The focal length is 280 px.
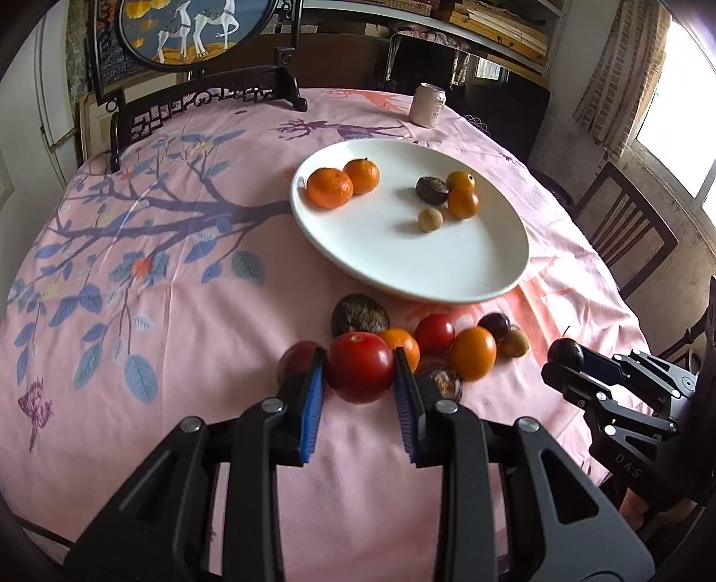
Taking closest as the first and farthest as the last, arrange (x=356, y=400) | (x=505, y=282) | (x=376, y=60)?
(x=356, y=400)
(x=505, y=282)
(x=376, y=60)

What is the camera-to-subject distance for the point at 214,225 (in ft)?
0.80

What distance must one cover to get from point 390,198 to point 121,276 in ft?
0.97

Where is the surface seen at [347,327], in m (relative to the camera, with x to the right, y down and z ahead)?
(-0.007, 0.029, 0.182)

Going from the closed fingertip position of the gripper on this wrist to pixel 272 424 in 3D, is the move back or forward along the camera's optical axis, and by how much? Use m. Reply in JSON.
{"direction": "back", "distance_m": 0.062}

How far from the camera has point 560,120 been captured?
3.438ft

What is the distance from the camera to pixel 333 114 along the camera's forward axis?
0.46 meters

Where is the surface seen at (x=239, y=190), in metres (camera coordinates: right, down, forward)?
(-0.134, -0.106, 0.277)

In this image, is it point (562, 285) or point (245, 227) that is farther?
point (562, 285)

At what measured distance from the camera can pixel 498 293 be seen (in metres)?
0.20

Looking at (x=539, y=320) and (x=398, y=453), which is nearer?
(x=398, y=453)

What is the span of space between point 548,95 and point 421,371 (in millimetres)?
1700

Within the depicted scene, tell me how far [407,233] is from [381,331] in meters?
0.13

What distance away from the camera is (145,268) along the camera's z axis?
0.20 m

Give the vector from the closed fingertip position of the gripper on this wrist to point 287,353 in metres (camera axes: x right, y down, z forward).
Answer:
(-0.042, 0.006, 0.025)

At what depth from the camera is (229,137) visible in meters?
0.35

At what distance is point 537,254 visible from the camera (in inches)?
11.56

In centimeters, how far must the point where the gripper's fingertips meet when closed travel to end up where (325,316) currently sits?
8.0

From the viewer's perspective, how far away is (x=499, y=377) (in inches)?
7.69

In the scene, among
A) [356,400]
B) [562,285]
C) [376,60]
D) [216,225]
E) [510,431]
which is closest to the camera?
[510,431]

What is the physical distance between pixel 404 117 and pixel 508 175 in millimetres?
259

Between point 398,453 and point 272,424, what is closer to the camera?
point 272,424

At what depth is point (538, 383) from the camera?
7.62 inches

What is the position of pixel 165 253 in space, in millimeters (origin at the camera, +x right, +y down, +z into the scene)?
(-182, -29, 213)

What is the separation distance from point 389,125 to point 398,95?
29.1cm

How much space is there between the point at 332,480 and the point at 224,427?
0.10m

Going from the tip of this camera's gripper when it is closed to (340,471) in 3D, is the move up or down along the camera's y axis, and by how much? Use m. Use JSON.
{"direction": "down", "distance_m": 0.080}
